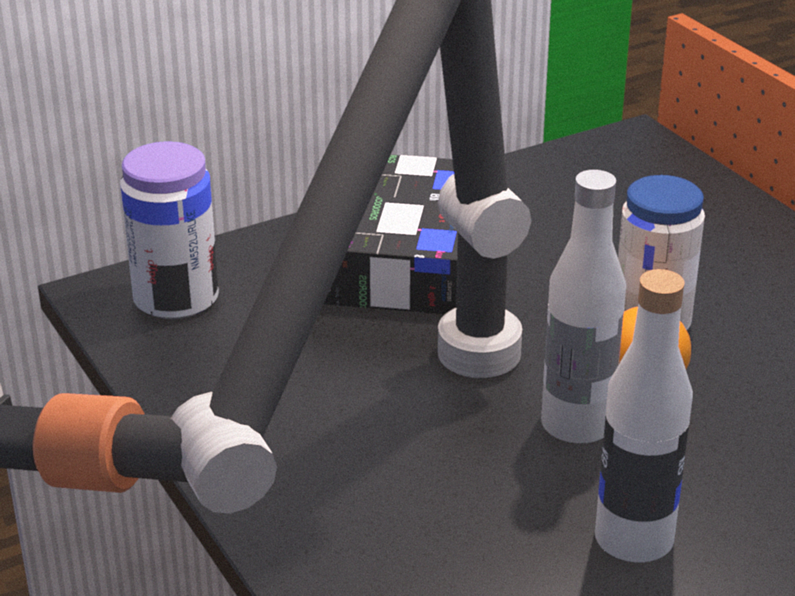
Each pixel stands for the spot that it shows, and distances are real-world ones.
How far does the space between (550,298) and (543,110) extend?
0.79 metres

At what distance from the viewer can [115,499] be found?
195.6 cm

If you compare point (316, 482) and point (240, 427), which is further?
point (316, 482)

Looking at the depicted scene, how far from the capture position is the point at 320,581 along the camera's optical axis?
1.16 meters

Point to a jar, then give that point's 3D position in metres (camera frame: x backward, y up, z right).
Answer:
(169, 230), at (-1.387, 0.060, -0.201)

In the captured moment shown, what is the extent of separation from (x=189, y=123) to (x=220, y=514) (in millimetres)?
641

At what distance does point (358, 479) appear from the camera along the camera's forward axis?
1.26 meters

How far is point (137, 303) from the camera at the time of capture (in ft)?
4.76

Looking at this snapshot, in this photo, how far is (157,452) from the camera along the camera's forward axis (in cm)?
103.8

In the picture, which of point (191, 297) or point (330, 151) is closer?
point (330, 151)

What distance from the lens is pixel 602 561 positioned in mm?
1178

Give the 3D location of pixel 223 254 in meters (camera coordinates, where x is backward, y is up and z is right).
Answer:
(-1.540, 0.043, -0.170)

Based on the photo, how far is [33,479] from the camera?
6.160ft

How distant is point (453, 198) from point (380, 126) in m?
0.22

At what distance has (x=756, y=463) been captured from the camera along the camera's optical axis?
50.12 inches

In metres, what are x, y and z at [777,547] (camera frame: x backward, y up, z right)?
(-1.191, -0.189, 0.287)

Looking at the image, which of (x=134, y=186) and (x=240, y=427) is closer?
(x=240, y=427)

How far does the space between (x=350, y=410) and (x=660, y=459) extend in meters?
0.31
